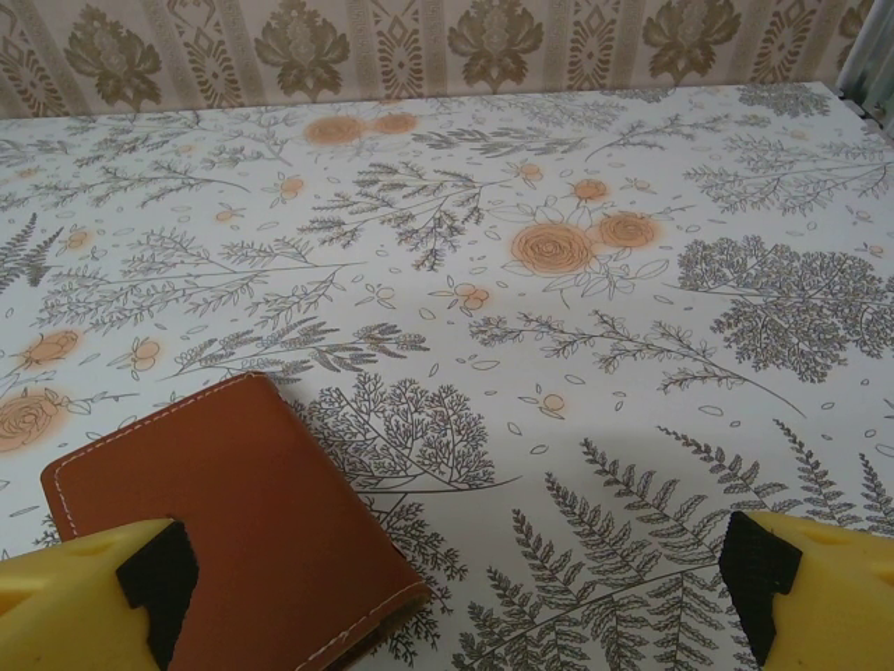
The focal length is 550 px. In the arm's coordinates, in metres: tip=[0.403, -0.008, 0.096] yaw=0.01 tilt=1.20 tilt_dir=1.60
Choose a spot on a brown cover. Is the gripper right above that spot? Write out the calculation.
Brown cover: at (302, 576)
Spot straight below the gripper: (469, 663)
Gap right in the picture ~ -0.046 m
Gap up in the picture ~ 0.017 m
Picture right, in the arm's axes = (cos(yaw), sin(yaw)) = (cos(0.01), sin(0.01)) = (1.000, 0.010)
Picture up, in the arm's axes = (-sin(yaw), cos(yaw)) = (-0.010, 1.000)
Move = gap right * picture right + gap up * picture up = -0.046 * (1.000, 0.010) + 0.017 * (-0.010, 1.000) = (-0.046, 0.017) m
Target = tip + move = (0.403, -0.008) + (-0.046, 0.017) = (0.357, 0.009) m
Length of the move = sqrt((-0.046)**2 + 0.017**2) = 0.049 m
Lined up (within 0.02 m)? 0.049 >= 0.02, so no
